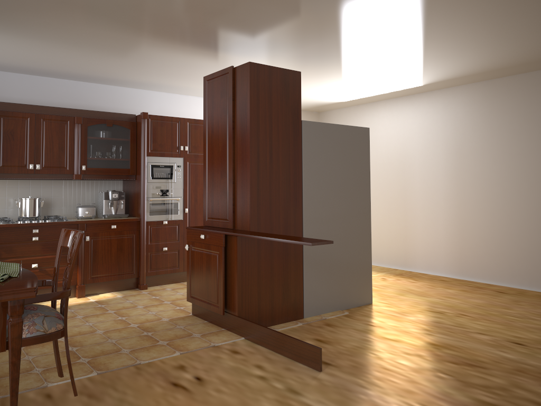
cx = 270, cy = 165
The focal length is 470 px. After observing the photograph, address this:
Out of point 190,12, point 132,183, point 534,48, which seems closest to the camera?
point 190,12

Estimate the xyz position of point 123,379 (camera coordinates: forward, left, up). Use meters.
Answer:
(2.82, 0.89, -1.29)

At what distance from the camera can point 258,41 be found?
4.14m

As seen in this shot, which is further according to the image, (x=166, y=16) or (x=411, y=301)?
(x=411, y=301)

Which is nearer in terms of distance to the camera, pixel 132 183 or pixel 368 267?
pixel 368 267

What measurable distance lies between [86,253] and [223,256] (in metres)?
2.05

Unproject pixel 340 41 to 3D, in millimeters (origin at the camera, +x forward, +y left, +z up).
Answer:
(4155, -623, 1104)

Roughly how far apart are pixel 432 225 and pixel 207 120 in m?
3.56

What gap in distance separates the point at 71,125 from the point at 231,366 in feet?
10.9

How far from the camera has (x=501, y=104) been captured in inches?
218

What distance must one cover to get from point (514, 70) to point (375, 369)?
386 centimetres

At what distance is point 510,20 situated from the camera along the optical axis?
3665mm

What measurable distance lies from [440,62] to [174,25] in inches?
110

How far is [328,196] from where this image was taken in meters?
4.34

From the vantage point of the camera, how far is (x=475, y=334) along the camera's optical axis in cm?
365

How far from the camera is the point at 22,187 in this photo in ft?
17.1

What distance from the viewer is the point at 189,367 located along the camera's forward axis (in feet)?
9.87

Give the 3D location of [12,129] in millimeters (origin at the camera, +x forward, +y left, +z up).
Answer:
(4749, 2624, 364)

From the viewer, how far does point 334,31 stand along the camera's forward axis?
390cm

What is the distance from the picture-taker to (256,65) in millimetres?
3896

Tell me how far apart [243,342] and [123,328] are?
1056mm

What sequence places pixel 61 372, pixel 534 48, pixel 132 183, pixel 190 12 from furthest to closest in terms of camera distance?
pixel 132 183, pixel 534 48, pixel 190 12, pixel 61 372

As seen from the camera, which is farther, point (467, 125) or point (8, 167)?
point (467, 125)
